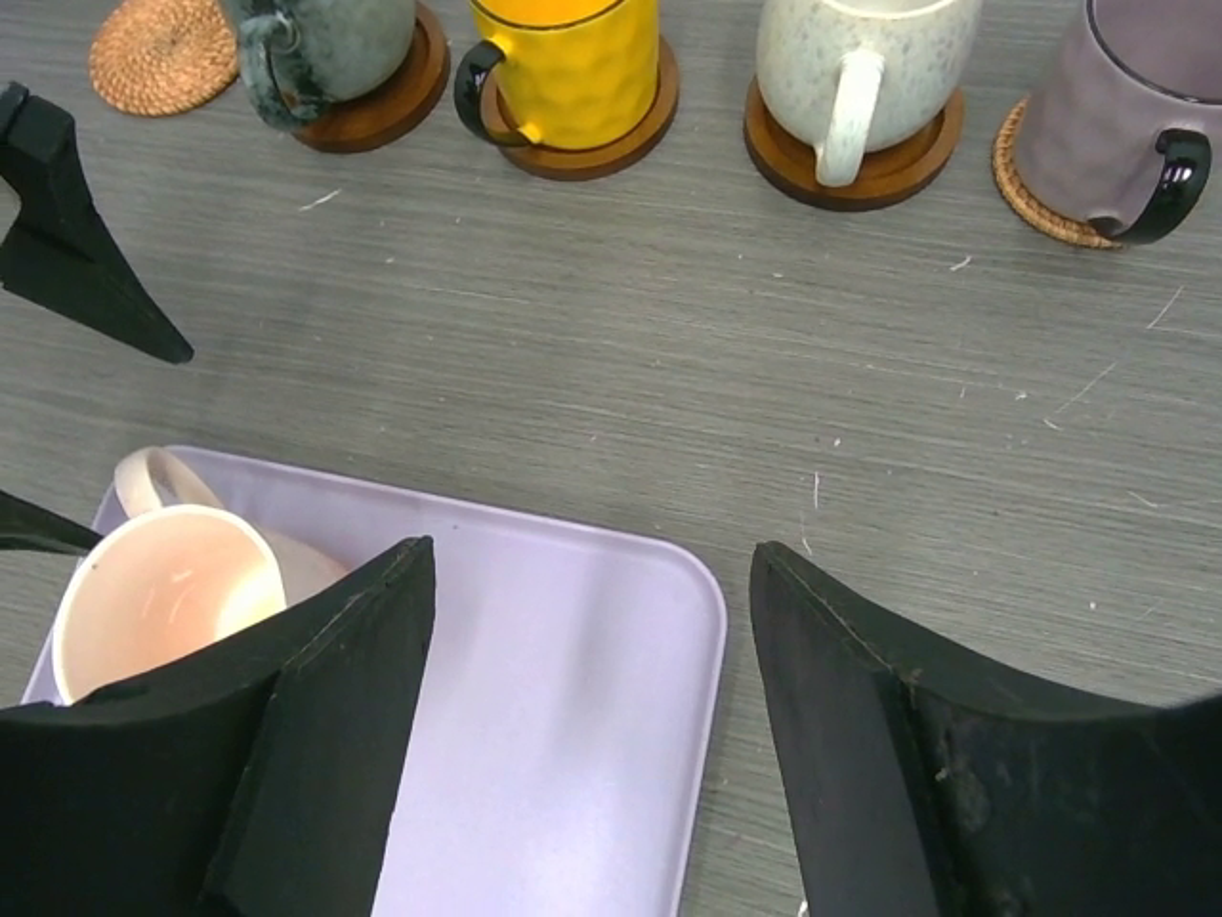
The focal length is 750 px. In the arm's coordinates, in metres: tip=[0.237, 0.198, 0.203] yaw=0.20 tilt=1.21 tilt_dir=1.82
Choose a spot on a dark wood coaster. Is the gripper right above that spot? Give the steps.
Dark wood coaster: pixel (358, 125)
Spot straight below the gripper: (653, 650)
Error right in the picture ≈ -0.157 m
Error up in the picture ≈ 0.286 m
Picture right, in the arm's axes = (cos(yaw), sin(yaw)) = (cos(0.20), sin(0.20)) = (0.980, 0.199)
Picture up, in the arm's axes = (-sin(yaw), cos(yaw)) = (-0.199, 0.980)
Move = error right × picture right + error up × picture up = -0.157 × (0.980, 0.199) + 0.286 × (-0.199, 0.980) = (-0.211, 0.249) m
New position = tip + move = (0.237, 0.198) + (-0.211, 0.249) = (0.026, 0.447) m
Length of the move = √((-0.211)² + 0.249²) = 0.326 m
Lined up (within 0.02 m)? 0.326 ≥ 0.02, so no
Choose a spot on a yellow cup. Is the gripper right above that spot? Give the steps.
Yellow cup: pixel (575, 62)
Spot straight below the gripper: (653, 650)
Error right in the picture ≈ -0.023 m
Error up in the picture ≈ 0.252 m
Picture right, in the arm's axes = (cos(yaw), sin(yaw)) = (cos(0.20), sin(0.20)) = (0.980, 0.199)
Picture up, in the arm's axes = (-sin(yaw), cos(yaw)) = (-0.199, 0.980)
Move = error right × picture right + error up × picture up = -0.023 × (0.980, 0.199) + 0.252 × (-0.199, 0.980) = (-0.073, 0.242) m
New position = tip + move = (0.237, 0.198) + (-0.073, 0.242) = (0.164, 0.440) m
Length of the move = √((-0.073)² + 0.242²) = 0.253 m
Lined up (within 0.02 m)? 0.253 ≥ 0.02, so no
